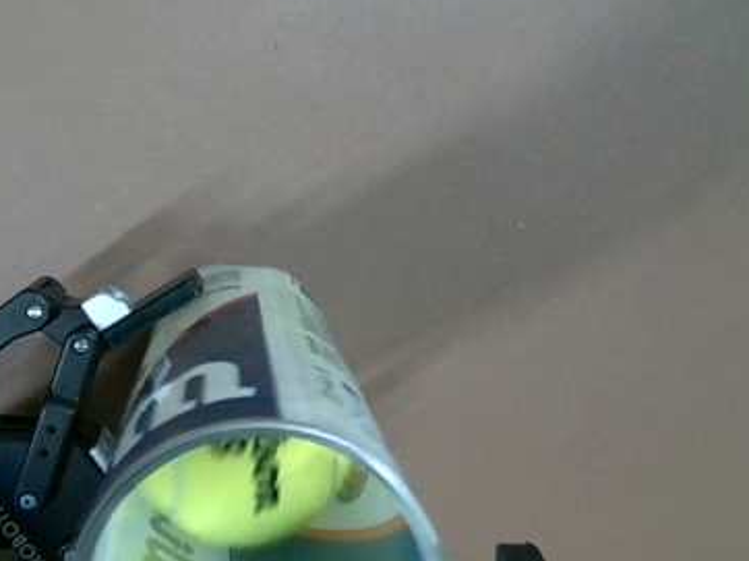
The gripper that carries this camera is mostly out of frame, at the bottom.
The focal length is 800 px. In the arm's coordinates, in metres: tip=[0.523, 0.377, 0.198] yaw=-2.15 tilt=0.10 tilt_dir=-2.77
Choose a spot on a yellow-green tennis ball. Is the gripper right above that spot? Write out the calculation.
Yellow-green tennis ball: at (238, 491)
Spot straight below the gripper: (257, 453)
Offset right in the image ≈ -0.005 m
Offset up in the image ≈ -0.010 m
Image right, in the arm's axes = (cos(yaw), sin(yaw)) = (cos(-2.15), sin(-2.15)) = (-0.547, -0.837)
Image up, in the arm's axes = (-sin(yaw), cos(yaw)) = (0.837, -0.547)
Move = offset right * image right + offset up * image up = -0.005 * (-0.547, -0.837) + (-0.010) * (0.837, -0.547) = (-0.006, 0.010) m
Goal = tip + move = (0.523, 0.377) + (-0.006, 0.010) = (0.517, 0.387) m
Length of the move = sqrt((-0.006)^2 + 0.010^2) = 0.012 m
Lined up (within 0.02 m)? 0.012 < 0.02, so yes
